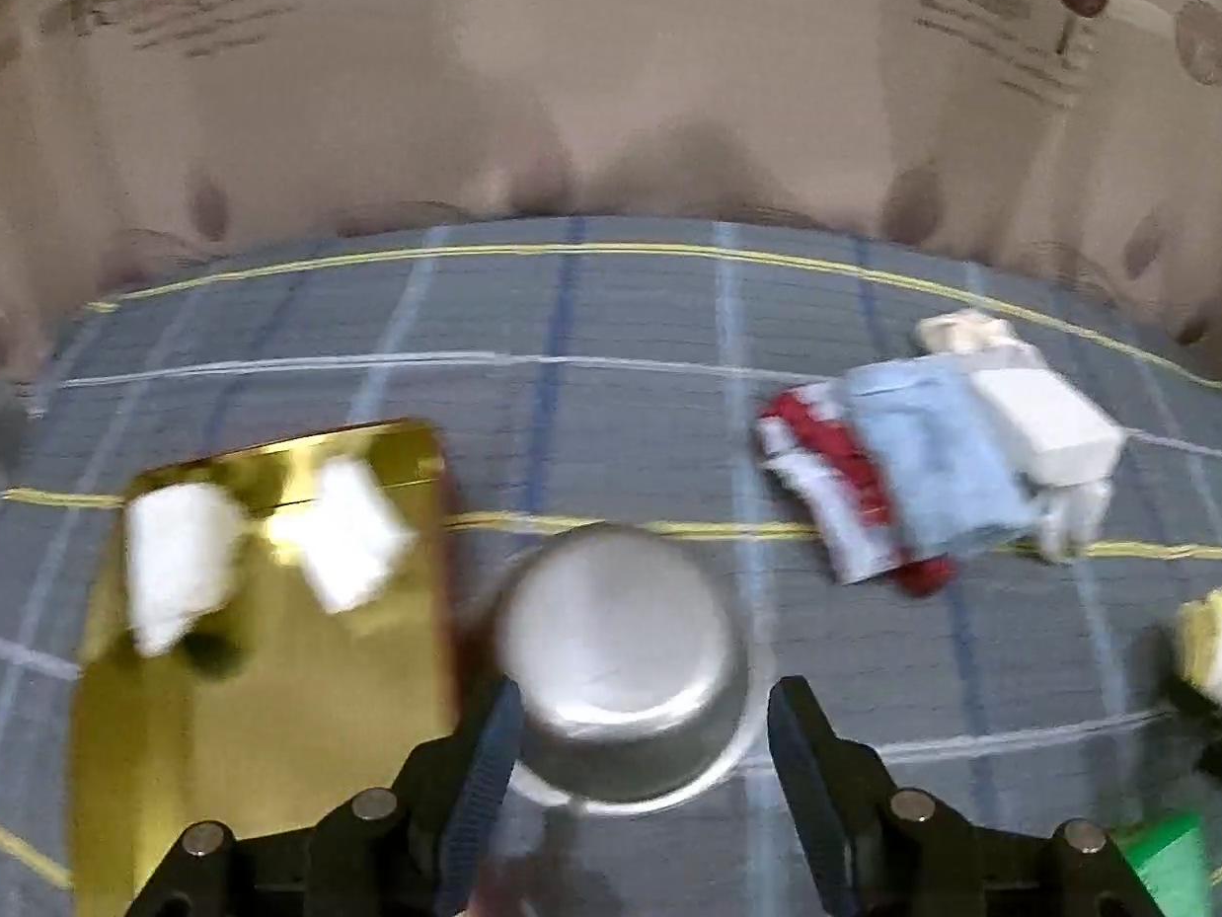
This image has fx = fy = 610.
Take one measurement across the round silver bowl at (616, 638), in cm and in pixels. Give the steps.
Physical size ≈ 11.2 cm
Edges: (608, 524), (645, 811)
Apparent size = √((645 − 608)² + (811 − 524)²) = 289 px
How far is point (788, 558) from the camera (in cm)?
27.6
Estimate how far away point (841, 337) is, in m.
0.36
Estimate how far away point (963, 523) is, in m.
0.23
